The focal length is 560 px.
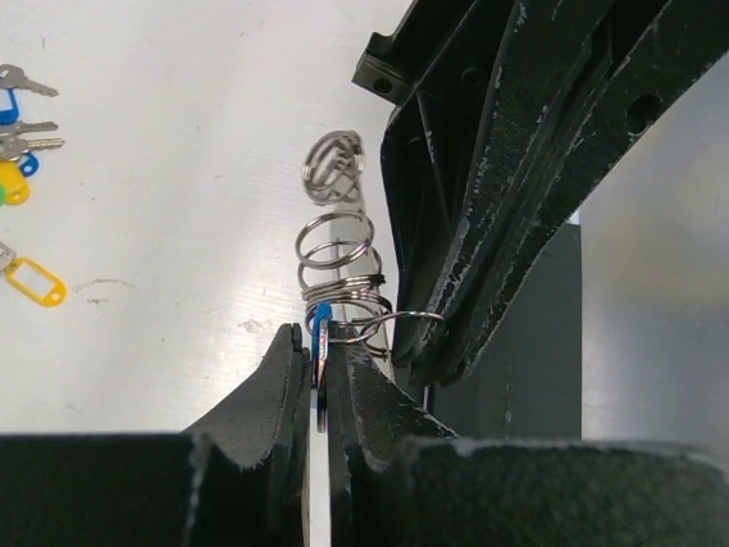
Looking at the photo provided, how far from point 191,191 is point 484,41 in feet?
1.15

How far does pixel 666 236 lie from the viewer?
56.3 centimetres

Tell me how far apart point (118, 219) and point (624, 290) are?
1.483 ft

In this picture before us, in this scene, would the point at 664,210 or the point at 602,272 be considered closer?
the point at 602,272

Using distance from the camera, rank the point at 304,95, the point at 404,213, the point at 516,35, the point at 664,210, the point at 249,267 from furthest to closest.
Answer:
1. the point at 664,210
2. the point at 304,95
3. the point at 249,267
4. the point at 404,213
5. the point at 516,35

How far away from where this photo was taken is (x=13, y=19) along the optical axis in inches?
18.33

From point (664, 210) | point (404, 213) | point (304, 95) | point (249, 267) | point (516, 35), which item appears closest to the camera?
point (516, 35)

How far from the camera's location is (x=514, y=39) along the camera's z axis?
12.7 cm

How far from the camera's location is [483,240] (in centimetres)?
13.9

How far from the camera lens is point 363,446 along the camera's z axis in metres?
0.07

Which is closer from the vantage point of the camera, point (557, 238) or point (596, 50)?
point (596, 50)

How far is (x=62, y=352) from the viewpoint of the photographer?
39.0 centimetres

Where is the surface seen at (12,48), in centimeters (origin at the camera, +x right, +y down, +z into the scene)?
(-30.4, -19.4, 45.7)

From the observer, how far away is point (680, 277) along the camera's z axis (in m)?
0.55

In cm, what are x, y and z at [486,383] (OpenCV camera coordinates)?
(10.0, 9.1, 46.5)

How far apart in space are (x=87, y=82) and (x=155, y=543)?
0.52 metres

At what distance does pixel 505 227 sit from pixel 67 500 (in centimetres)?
12.3

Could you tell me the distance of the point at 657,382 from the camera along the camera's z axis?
50.6cm

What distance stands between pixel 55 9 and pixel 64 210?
201mm

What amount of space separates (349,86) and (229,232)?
190 mm

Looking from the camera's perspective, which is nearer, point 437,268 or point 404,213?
point 437,268

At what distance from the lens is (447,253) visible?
0.14 meters

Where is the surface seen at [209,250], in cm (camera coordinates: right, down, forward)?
(-12.6, -1.9, 44.3)
